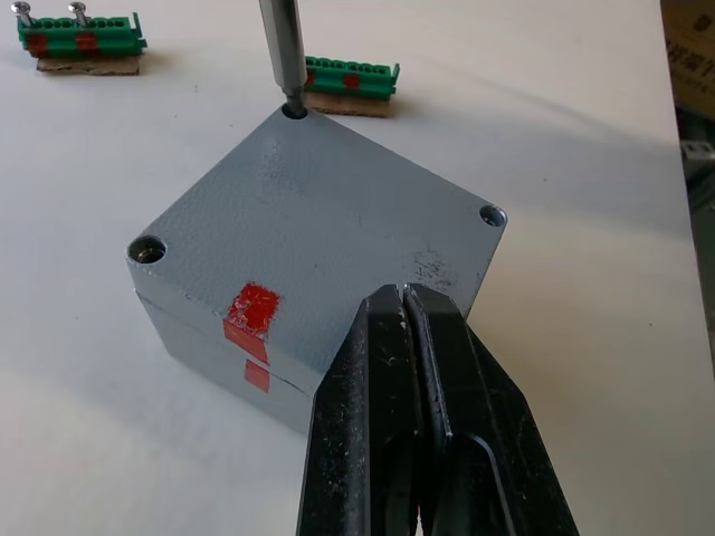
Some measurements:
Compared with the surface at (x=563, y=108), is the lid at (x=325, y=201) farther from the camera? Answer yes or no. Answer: no
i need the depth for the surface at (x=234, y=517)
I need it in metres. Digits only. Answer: 0.125
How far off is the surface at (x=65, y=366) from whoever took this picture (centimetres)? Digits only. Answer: 13.6
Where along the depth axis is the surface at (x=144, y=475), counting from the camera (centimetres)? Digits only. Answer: 12.6
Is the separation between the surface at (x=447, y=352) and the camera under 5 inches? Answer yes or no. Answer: yes
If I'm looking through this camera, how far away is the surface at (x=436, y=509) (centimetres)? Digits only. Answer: 6.3
